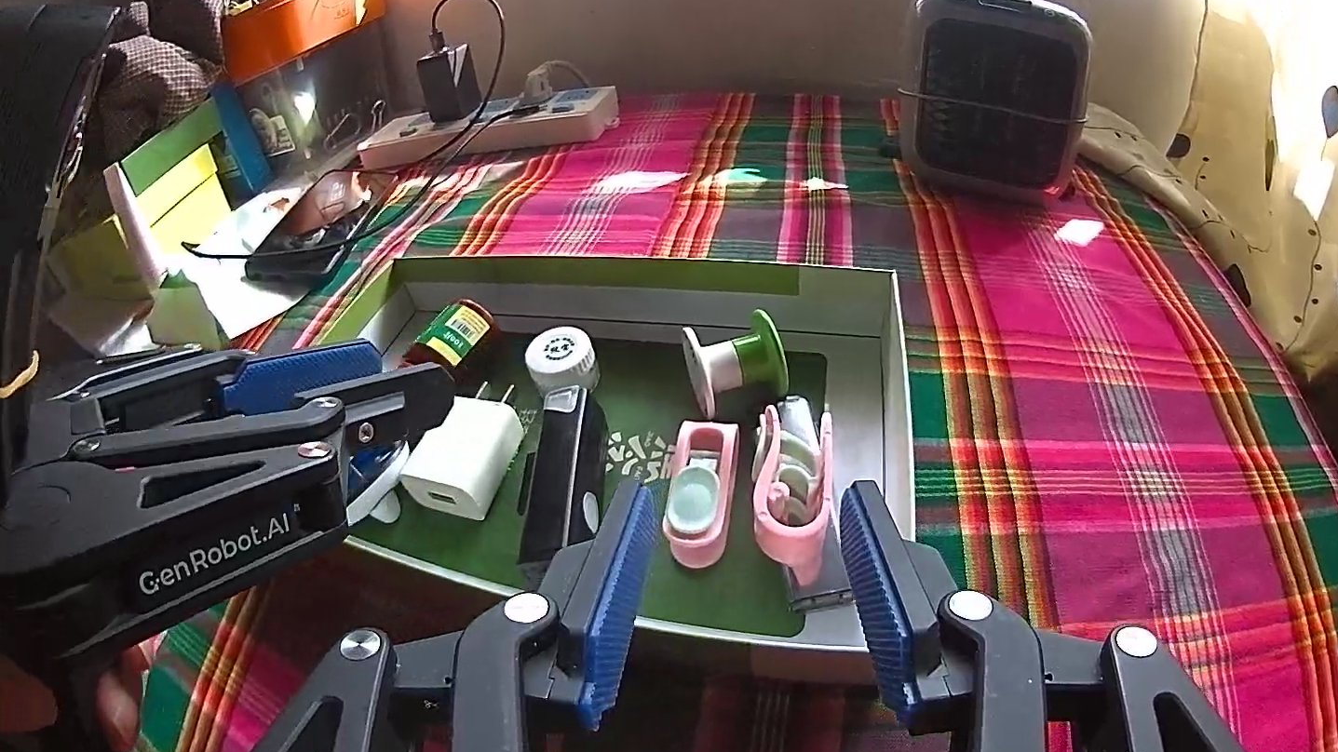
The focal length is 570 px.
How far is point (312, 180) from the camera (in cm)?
46.6
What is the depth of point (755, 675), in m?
0.14
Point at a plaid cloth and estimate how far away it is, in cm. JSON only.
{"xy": [1119, 458], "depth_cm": 18.8}
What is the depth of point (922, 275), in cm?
27.8
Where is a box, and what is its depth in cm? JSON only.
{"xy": [840, 328], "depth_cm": 23.7}
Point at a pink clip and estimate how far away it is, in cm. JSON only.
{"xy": [696, 545], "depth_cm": 15.3}
